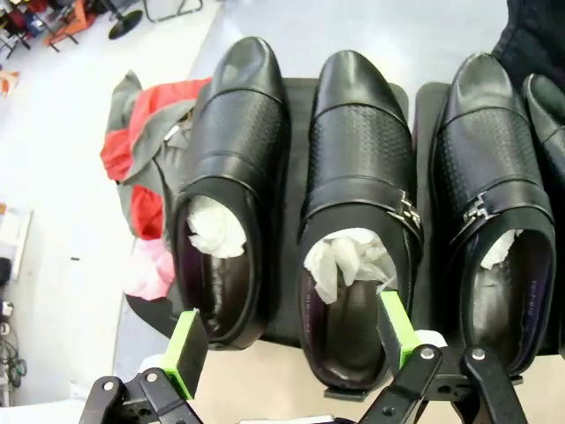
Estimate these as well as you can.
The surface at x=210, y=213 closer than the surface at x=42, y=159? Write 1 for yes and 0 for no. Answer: 1
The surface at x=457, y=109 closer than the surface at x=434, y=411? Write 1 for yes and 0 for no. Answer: 1
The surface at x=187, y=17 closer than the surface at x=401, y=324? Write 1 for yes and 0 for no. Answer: 0
